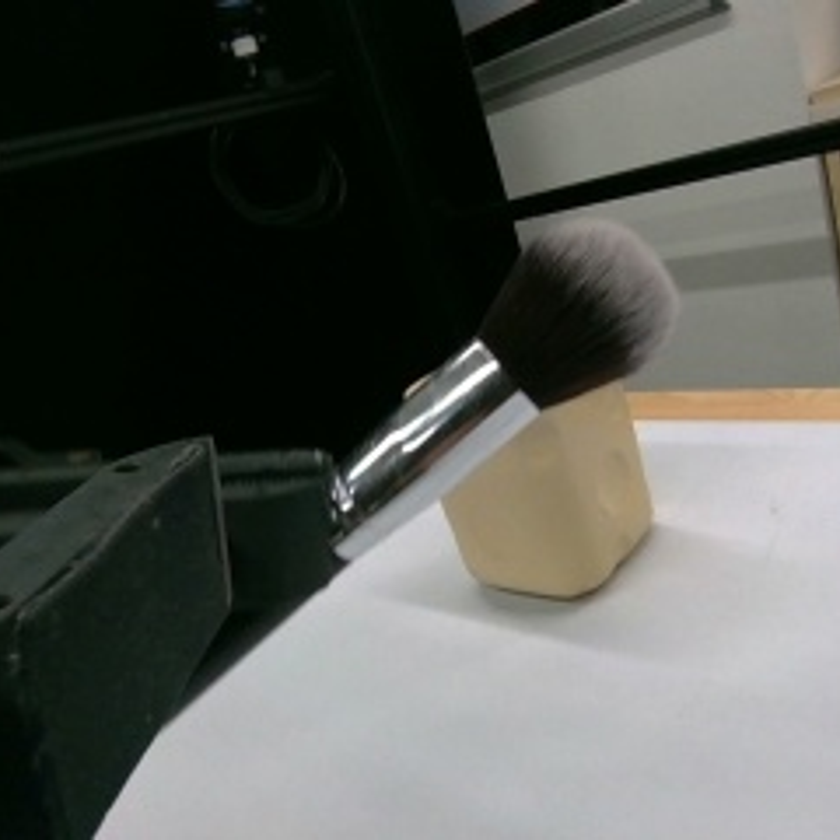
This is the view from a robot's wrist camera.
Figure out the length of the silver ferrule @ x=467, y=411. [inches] 1.8 inches
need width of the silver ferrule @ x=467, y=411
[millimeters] 18 millimeters
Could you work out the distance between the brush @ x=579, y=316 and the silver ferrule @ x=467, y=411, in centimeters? 2.9 centimeters
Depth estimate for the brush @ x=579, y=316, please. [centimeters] 14.2 centimeters
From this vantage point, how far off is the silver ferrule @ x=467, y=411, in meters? 0.150 meters
